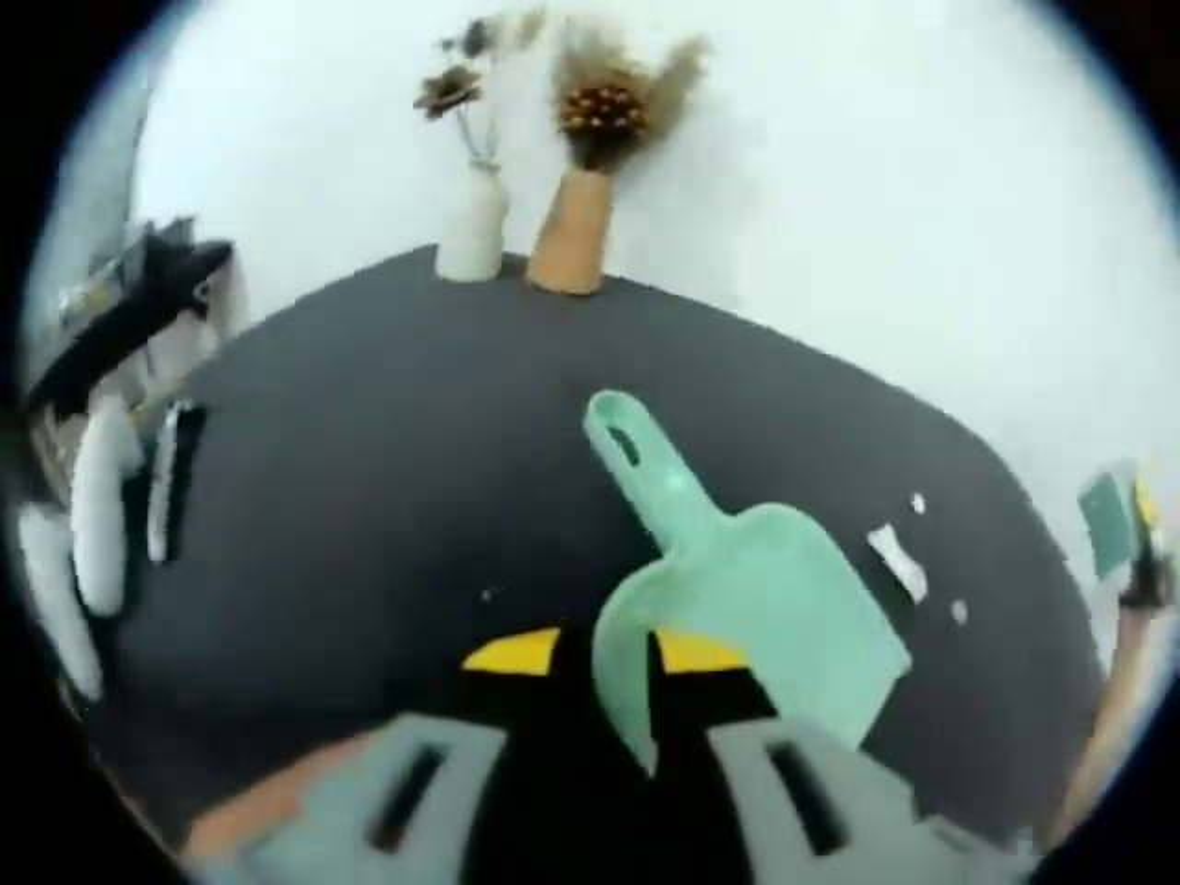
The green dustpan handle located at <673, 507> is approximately 3 cm in width.
